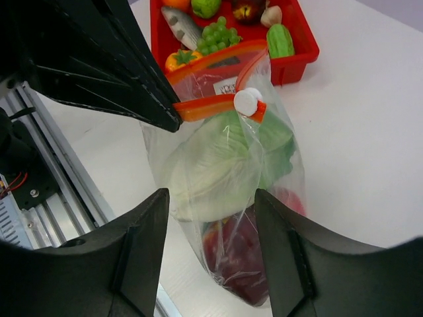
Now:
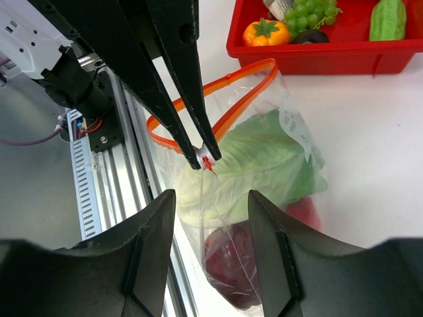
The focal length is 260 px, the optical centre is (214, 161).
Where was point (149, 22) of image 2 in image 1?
moved
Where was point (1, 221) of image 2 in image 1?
out of view
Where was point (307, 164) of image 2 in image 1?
moved
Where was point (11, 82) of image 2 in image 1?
out of view
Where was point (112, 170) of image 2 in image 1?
[51, 223]
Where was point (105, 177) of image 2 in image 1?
[45, 234]
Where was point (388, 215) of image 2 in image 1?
[324, 195]
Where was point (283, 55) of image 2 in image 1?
hidden
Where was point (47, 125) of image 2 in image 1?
out of view
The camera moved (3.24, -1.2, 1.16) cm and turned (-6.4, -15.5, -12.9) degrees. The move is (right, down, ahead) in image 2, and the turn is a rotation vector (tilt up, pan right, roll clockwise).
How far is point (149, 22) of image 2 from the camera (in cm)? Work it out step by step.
Match in image 1: it moved, so can't triangulate
Depth ≈ 11.8 cm
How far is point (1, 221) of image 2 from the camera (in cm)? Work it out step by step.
Match in image 1: out of view, so can't triangulate
Depth ≈ 50.5 cm
